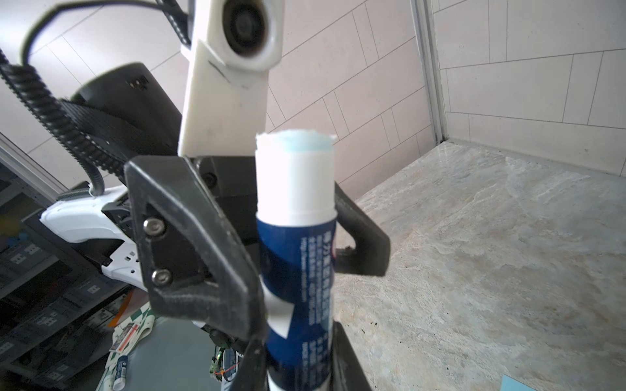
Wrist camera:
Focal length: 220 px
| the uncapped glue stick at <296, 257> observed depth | 6 cm |
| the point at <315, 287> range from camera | 6 cm |
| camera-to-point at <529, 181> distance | 47 cm |
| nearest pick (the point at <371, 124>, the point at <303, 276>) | The point at <303, 276> |
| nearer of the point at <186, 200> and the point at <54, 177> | The point at <186, 200> |
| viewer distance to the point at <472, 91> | 59 cm |
